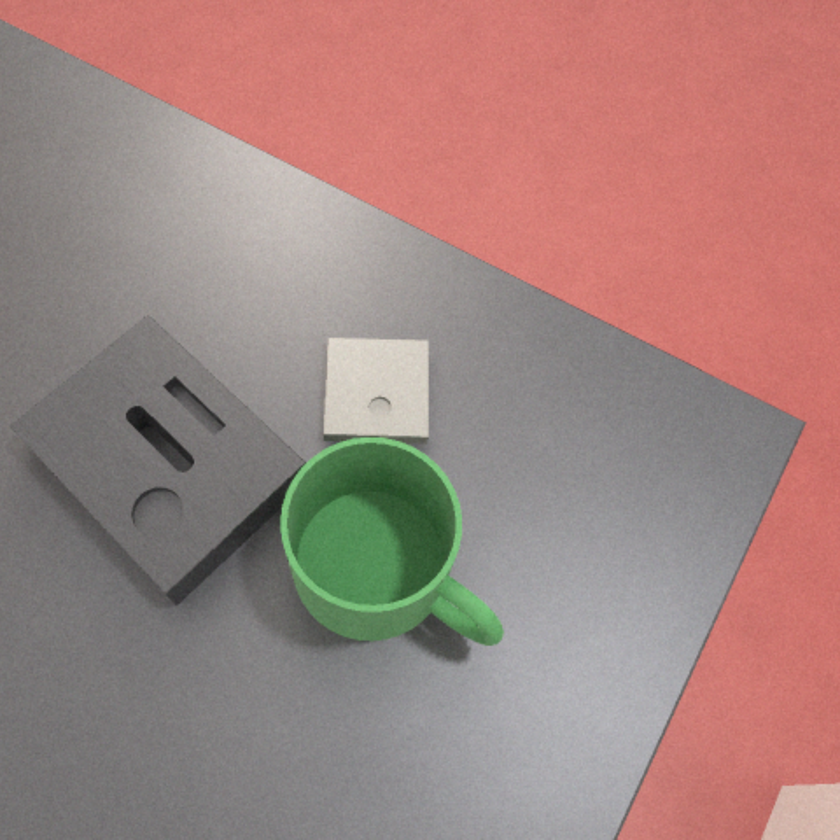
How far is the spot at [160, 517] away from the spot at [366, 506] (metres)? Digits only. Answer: 0.112
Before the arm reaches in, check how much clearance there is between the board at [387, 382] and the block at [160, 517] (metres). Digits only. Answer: 0.023
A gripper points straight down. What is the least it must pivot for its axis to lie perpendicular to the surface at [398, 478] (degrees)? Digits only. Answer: 90
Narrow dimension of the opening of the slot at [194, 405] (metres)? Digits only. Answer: 0.009
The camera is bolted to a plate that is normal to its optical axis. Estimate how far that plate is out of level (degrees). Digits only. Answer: 24
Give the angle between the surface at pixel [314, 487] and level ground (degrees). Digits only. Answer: 90
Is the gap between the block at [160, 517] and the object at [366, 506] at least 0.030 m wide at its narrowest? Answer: No.
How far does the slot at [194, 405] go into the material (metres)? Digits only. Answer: 0.010
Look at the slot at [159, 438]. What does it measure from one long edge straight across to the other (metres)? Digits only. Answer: 0.011
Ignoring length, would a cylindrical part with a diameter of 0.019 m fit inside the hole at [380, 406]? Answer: No.
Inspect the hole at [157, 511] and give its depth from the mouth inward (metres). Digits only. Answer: 0.006
